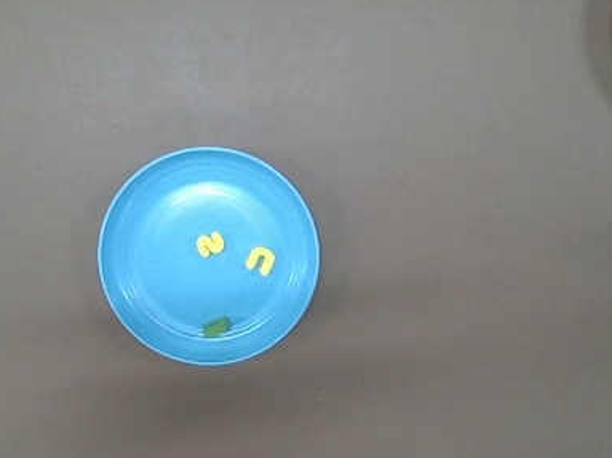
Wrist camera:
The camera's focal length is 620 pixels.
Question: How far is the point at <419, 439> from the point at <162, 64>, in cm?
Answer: Somewhere around 43.4 cm.

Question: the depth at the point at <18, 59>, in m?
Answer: Approximately 0.533 m.

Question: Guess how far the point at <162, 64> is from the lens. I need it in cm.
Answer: Roughly 55.0 cm.

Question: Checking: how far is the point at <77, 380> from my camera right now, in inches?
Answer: Close to 22.3 in.

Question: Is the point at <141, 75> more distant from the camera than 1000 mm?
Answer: No.

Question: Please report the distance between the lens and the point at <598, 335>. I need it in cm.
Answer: 62.7 cm or so.

